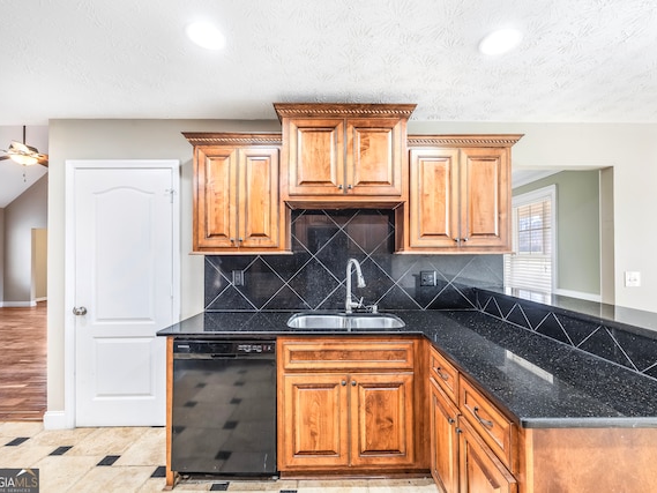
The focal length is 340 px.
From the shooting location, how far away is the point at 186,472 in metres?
2.02

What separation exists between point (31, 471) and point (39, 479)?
0.34 ft

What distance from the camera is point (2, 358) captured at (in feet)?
14.6

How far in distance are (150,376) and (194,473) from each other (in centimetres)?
86

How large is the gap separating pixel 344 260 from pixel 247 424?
1.30 meters

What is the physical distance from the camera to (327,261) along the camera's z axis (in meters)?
2.69

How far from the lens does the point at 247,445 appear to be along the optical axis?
1.97 metres

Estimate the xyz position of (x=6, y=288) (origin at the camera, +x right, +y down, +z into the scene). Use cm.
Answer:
(-810, 105, 882)

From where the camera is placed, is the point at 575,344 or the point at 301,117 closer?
the point at 575,344

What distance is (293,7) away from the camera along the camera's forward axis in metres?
1.51

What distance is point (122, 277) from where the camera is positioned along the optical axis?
2.66m

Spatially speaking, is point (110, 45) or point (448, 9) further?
point (110, 45)

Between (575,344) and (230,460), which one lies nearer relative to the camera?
(575,344)

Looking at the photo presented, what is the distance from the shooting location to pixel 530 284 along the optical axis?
197 inches

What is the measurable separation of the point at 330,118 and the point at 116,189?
1.74m

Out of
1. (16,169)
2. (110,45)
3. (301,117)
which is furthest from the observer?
(16,169)

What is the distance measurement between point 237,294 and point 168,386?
2.74 feet

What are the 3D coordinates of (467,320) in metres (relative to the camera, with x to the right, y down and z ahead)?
(0.94, 0.50, 2.30)

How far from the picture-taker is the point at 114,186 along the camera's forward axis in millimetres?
2669

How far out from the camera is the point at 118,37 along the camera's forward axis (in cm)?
173

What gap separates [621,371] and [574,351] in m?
0.25

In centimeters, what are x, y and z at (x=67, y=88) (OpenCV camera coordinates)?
(-167, -101, 223)

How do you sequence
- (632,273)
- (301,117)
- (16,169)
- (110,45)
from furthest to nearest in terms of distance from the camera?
(16,169) > (632,273) > (301,117) > (110,45)
